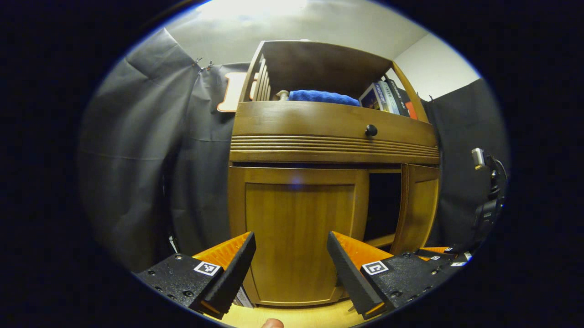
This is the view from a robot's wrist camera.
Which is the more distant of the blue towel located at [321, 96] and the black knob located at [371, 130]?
blue towel
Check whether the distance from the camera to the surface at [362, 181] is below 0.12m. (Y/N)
N
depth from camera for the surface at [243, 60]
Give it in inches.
26.5
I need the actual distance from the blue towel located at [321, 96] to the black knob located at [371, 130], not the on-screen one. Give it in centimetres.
14.9
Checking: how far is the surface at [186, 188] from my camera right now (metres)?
0.524
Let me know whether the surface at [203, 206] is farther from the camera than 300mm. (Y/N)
Y
